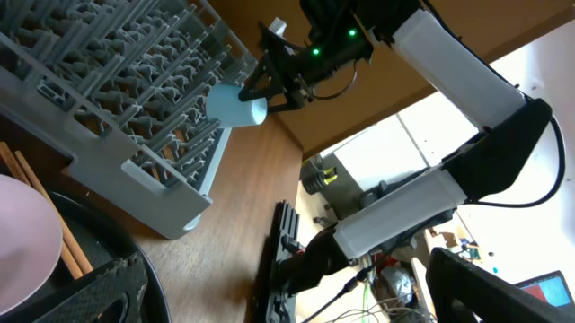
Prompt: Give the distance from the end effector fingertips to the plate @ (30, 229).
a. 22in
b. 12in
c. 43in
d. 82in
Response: b

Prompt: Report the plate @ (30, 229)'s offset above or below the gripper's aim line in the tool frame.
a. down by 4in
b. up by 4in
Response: a

